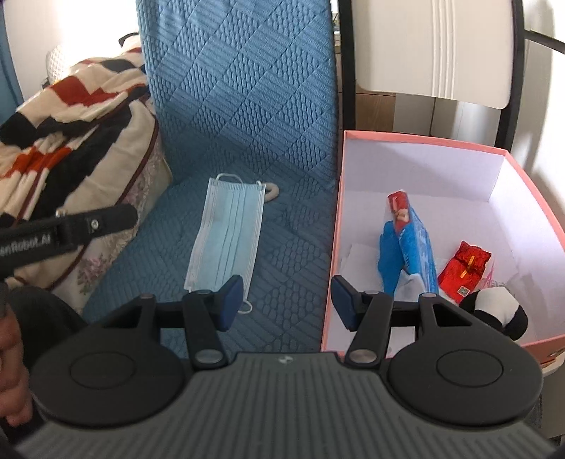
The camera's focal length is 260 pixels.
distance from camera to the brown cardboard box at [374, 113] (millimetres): 841
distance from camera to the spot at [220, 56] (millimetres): 380
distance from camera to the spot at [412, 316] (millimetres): 84
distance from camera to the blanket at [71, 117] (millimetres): 429
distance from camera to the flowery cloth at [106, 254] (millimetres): 380
